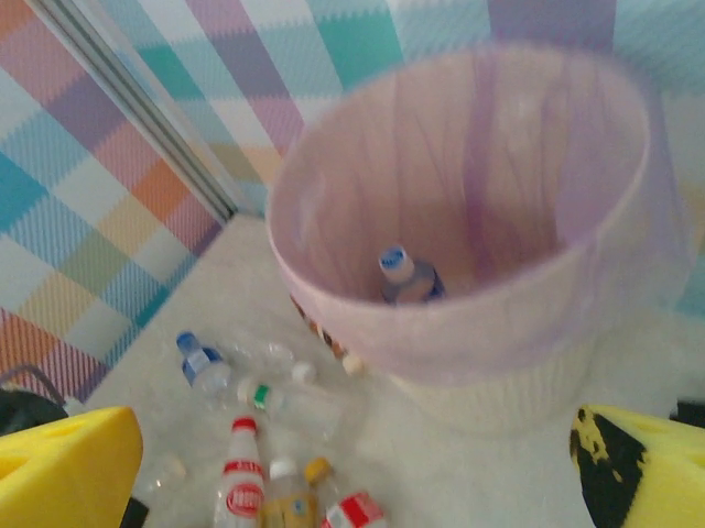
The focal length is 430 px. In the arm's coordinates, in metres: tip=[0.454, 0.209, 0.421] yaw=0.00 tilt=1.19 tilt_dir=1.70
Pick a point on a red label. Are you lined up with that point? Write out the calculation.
Red label: pixel (246, 497)
Where the gripper would land, going straight down: below the picture
Gap right in the picture ≈ -0.247 m
Gap up in the picture ≈ 0.081 m
Picture right, in the arm's axes = (cos(yaw), sin(yaw)) = (cos(0.00), sin(0.00)) = (1.000, 0.000)
Picture up, in the arm's axes = (-sin(yaw), cos(yaw)) = (0.000, 1.000)
Move = gap right × picture right + gap up × picture up = -0.247 × (1.000, 0.000) + 0.081 × (0.000, 1.000) = (-0.247, 0.081) m
New position = tip + move = (0.454, 0.209) + (-0.247, 0.081) = (0.207, 0.290) m
Distance to move = √((-0.247)² + 0.081²) = 0.260 m
Lined up (within 0.02 m)? 0.260 ≥ 0.02, so no
